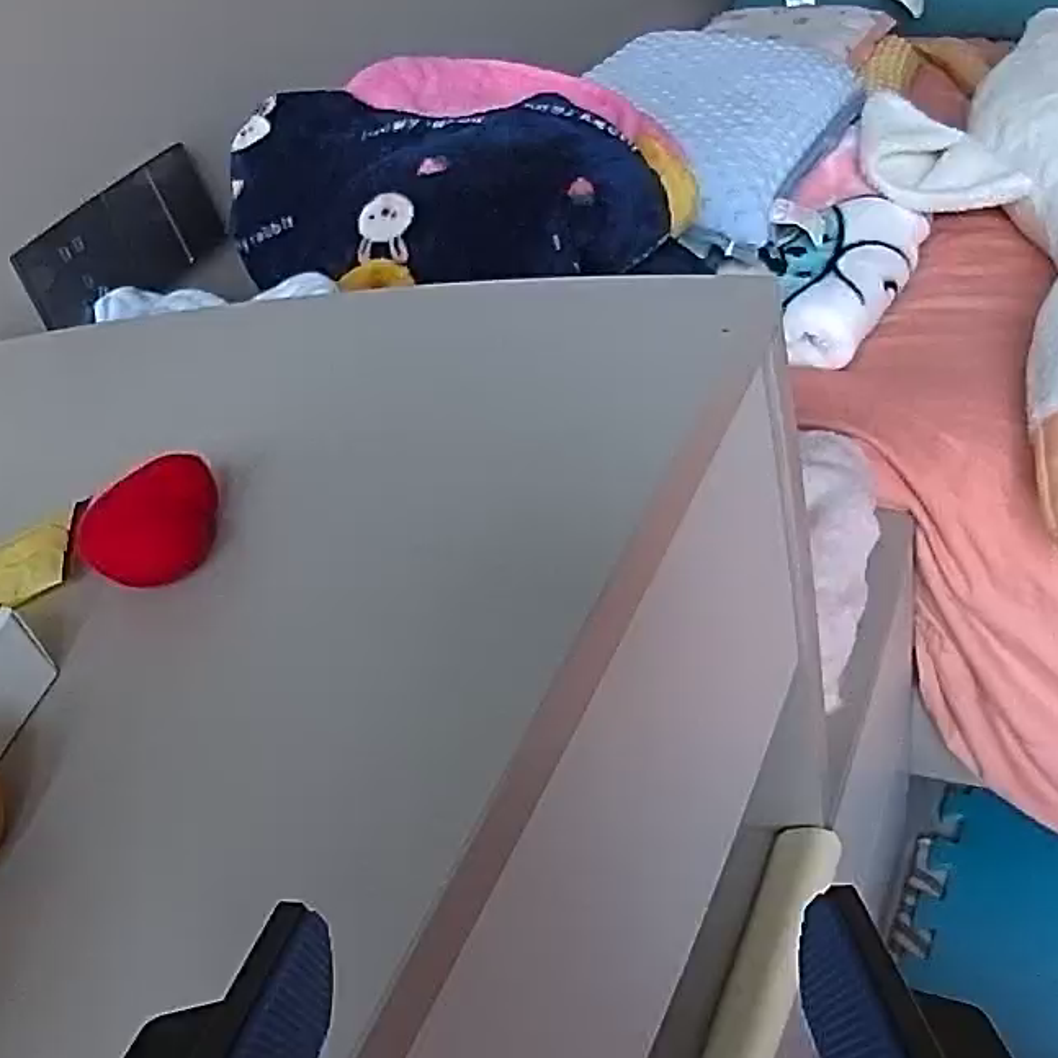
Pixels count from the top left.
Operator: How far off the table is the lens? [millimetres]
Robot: It's 155 mm up.
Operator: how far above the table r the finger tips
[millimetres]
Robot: The tips are 39 mm up.
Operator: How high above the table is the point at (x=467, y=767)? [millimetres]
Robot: It's 0 mm up.
